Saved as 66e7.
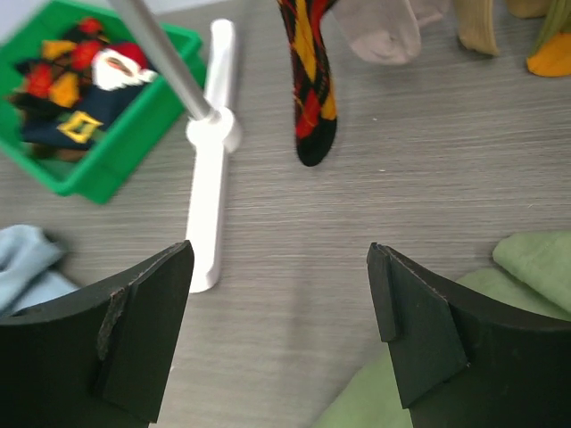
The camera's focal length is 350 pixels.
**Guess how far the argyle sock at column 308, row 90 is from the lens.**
0.261 m

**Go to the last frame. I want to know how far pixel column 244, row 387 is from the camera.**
0.283 m

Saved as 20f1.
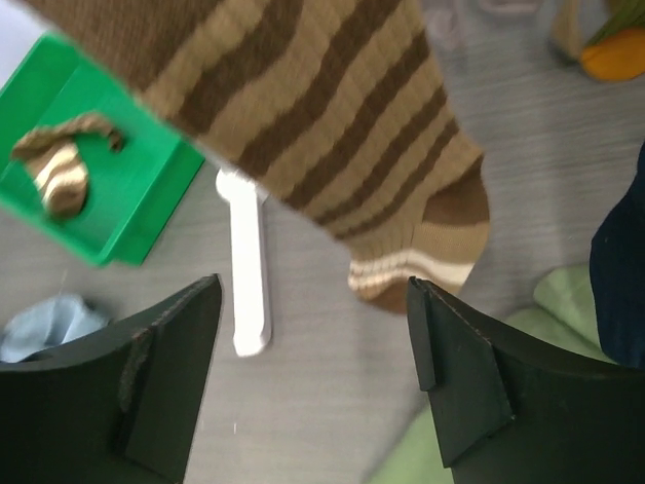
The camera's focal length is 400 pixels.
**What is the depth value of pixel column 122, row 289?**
0.461 m

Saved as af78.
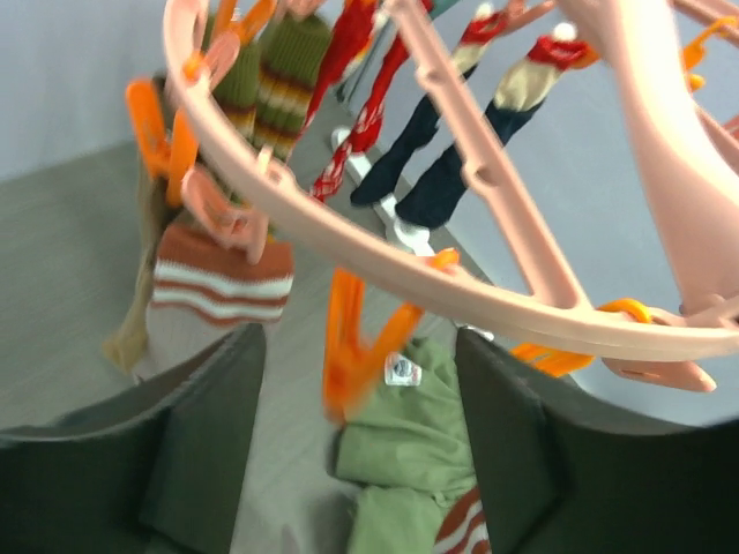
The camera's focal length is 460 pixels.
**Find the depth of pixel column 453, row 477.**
0.472 m

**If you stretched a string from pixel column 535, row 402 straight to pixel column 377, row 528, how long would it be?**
0.383 m

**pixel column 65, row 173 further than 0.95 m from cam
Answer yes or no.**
no

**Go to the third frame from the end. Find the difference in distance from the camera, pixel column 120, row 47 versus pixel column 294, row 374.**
0.191 m

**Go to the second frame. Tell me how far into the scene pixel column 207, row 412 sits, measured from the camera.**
0.378 m

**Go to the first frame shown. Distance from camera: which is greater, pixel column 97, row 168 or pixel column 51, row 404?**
pixel column 97, row 168

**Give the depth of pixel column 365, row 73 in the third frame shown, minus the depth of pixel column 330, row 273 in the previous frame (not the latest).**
0.317 m

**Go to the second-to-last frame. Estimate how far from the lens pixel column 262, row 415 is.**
0.361 m

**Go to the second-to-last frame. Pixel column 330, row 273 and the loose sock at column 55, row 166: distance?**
0.439 m

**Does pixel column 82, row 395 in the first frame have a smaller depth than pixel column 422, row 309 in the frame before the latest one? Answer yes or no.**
yes

